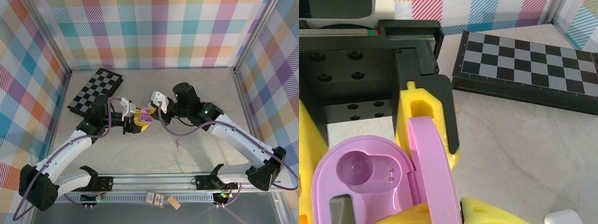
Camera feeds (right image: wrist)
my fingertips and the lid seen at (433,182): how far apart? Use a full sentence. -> The straight-line distance between the gripper tips and the lid seen at (433,182) is 0.03 meters.
